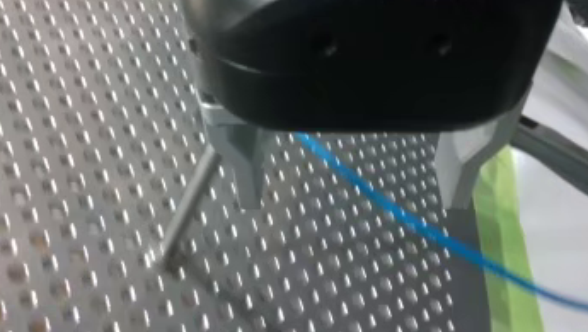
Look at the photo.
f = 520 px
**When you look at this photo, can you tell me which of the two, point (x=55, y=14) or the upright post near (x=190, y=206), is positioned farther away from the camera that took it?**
Point (x=55, y=14).

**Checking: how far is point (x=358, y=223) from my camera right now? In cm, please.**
Around 36.8 cm.

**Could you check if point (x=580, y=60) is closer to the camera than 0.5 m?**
No.

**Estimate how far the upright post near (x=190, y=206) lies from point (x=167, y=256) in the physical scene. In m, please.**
Around 0.045 m.

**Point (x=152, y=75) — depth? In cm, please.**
Around 36.8 cm.

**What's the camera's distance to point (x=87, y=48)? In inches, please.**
Around 14.2 in.

